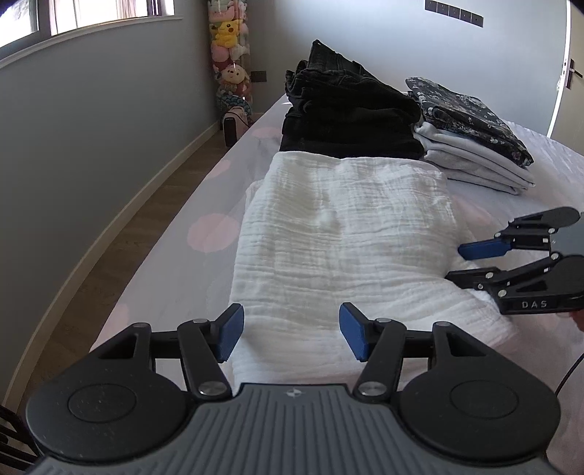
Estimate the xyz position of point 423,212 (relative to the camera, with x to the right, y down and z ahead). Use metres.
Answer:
(0.117, -0.027, 0.224)

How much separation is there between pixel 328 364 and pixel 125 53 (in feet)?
4.632

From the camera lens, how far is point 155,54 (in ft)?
3.413

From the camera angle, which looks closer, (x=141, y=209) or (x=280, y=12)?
(x=141, y=209)

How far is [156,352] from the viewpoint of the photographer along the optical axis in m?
0.082

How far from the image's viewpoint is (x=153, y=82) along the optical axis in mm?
1103

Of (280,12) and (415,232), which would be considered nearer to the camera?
(415,232)

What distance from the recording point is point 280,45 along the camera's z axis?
5.163ft

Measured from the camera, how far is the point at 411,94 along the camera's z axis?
18.29 inches

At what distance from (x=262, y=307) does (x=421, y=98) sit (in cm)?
46.8

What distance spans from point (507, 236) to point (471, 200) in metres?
0.243

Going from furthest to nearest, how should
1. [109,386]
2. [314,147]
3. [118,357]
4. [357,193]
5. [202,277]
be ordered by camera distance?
[314,147] > [202,277] > [357,193] > [118,357] > [109,386]

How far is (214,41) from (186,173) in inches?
37.91

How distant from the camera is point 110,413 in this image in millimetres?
42

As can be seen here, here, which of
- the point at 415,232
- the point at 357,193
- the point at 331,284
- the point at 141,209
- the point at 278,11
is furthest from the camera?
the point at 278,11

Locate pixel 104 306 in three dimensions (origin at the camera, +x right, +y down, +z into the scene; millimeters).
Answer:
(-701, 237, 812)

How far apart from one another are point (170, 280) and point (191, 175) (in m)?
1.258

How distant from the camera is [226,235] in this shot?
35.2 centimetres

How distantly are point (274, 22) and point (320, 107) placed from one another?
1.689 metres

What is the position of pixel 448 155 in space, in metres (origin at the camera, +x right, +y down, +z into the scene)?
(0.272, -0.153, 0.403)

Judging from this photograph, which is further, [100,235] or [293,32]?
[293,32]

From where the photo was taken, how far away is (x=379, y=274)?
18.6cm

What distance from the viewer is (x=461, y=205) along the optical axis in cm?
39.1
